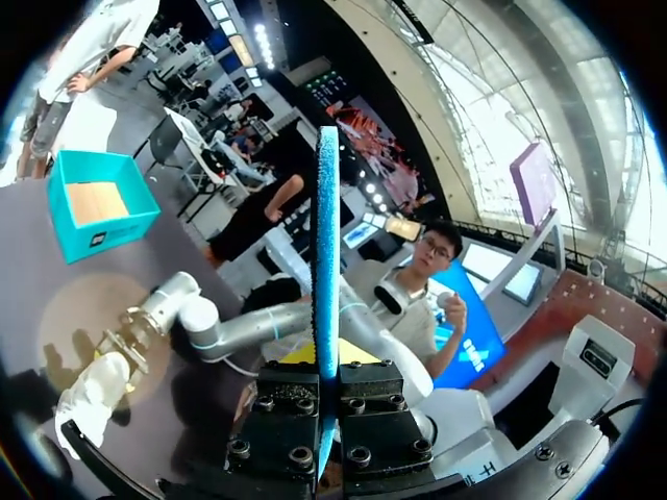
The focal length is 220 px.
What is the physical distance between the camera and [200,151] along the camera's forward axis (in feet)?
5.67

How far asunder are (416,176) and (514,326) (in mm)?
5106

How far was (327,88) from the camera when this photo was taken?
4972mm

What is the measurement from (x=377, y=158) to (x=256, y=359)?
604.7 cm

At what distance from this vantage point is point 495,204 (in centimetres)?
418.1

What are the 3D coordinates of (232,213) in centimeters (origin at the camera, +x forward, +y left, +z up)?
(225.1, 109.7, 46.6)

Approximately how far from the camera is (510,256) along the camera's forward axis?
239.5 centimetres

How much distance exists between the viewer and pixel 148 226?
1.864 ft

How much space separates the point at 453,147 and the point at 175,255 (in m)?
6.07

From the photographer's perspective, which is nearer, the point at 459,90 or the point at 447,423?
the point at 447,423

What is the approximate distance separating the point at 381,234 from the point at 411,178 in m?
1.89

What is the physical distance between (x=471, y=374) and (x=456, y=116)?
5561 mm

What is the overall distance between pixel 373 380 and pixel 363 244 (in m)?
6.19

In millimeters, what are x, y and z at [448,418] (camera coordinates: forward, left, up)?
(345, -266, -371)

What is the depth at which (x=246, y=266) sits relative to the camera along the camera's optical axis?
2.94 metres

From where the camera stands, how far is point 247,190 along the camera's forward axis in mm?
2454

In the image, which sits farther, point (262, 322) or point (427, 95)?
point (427, 95)

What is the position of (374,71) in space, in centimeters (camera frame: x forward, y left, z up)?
(422.3, -112.7, 482.4)

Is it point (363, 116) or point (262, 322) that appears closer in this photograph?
point (262, 322)

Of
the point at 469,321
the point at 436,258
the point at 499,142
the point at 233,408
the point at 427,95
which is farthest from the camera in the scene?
the point at 427,95

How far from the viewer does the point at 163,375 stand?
38.3 cm

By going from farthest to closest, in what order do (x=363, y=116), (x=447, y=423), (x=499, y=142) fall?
(x=363, y=116) > (x=499, y=142) > (x=447, y=423)

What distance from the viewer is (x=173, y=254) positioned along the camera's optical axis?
71.7 cm
